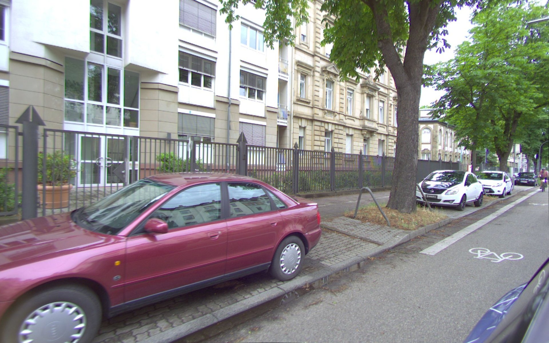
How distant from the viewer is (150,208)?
412 cm

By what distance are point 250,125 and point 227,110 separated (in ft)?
6.03

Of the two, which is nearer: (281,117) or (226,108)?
(226,108)

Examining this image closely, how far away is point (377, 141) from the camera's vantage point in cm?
2812

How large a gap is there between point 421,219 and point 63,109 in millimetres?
13342

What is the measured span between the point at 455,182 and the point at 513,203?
469cm

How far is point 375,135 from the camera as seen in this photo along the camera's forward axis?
91.4 ft

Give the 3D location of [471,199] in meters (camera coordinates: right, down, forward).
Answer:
(7.79, 1.18, 11.05)

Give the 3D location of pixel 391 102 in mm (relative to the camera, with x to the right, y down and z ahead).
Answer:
(12579, -6590, 29590)

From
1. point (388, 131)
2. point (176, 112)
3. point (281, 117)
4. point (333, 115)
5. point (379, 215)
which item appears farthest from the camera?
point (388, 131)

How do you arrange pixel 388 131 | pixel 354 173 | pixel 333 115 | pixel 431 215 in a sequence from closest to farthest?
pixel 431 215, pixel 354 173, pixel 333 115, pixel 388 131

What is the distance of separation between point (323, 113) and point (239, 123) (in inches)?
316

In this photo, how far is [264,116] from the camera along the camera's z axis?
17.9 metres

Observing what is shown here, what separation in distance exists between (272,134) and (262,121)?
1.13 metres

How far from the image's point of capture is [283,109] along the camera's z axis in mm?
19286

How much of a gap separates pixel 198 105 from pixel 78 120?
533cm

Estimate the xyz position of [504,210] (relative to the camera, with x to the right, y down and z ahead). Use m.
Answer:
(8.80, 1.53, 10.69)

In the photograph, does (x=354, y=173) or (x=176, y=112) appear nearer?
(x=176, y=112)

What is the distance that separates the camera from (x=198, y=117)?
14853 millimetres

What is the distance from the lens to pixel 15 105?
993 cm

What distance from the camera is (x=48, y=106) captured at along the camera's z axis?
10.7 meters

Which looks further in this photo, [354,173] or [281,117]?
[281,117]

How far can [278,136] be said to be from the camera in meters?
19.9
